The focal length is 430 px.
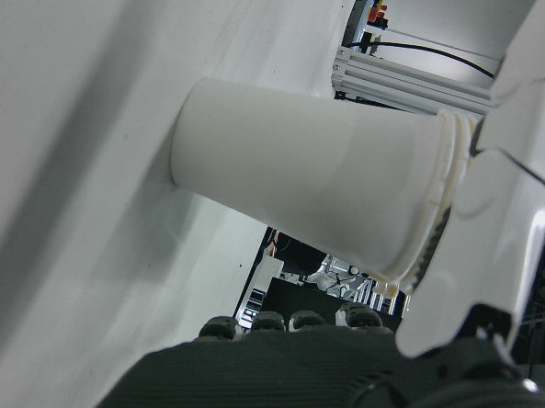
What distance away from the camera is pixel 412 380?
0.072 meters

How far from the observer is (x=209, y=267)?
32.5cm

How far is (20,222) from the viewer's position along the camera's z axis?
0.350ft

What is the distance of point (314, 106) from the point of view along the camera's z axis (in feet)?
0.559

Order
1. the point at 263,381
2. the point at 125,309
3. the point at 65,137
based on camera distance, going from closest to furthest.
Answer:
the point at 263,381
the point at 65,137
the point at 125,309

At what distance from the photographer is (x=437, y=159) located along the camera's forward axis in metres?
0.147

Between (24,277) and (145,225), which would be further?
(145,225)

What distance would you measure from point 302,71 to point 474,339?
1.349ft

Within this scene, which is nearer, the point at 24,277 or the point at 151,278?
the point at 24,277

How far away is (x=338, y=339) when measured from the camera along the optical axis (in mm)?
92

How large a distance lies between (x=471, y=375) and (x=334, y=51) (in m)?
0.696

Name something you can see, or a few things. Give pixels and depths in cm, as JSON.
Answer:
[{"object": "cup", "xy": [318, 185], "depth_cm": 15.8}]

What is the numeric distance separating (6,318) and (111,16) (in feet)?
0.282

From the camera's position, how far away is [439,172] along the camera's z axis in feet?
0.480

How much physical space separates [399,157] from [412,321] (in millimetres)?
83

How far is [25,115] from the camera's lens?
3.81 inches

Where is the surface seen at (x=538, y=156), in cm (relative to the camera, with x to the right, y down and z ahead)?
(4.7, -0.8, 7.6)

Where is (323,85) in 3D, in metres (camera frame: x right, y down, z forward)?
(0.079, -0.186, 0.668)
